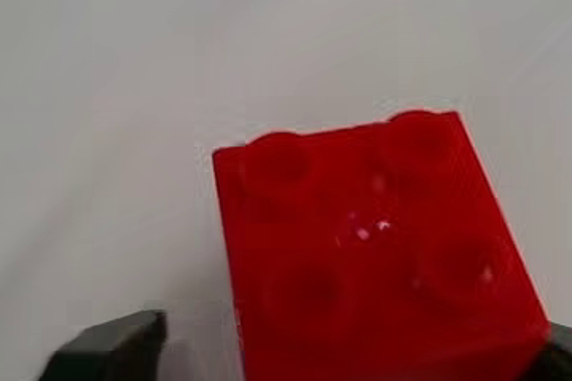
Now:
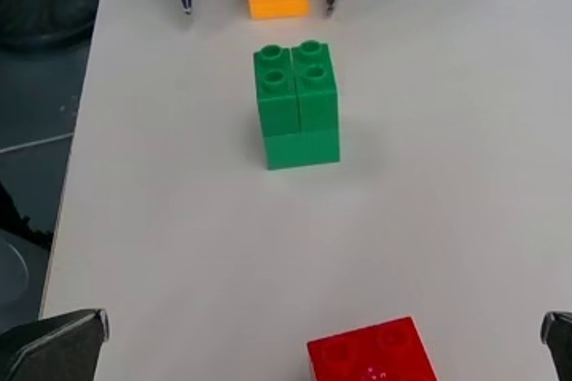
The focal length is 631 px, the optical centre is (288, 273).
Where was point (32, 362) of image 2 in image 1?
on the gripper
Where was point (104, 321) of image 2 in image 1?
on the gripper
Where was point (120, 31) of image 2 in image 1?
out of view
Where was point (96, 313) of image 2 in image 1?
on the gripper
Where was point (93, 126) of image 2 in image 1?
out of view
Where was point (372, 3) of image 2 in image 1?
out of view
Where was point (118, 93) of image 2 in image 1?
out of view
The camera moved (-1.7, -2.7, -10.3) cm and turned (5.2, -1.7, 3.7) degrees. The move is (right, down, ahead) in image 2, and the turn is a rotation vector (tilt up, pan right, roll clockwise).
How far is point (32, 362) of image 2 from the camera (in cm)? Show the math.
Match in image 1: it moves with the camera, so can't triangulate
Depth ~ 7.5 cm
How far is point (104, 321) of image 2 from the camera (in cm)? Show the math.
Match in image 1: it moves with the camera, so can't triangulate
Depth ~ 10.3 cm
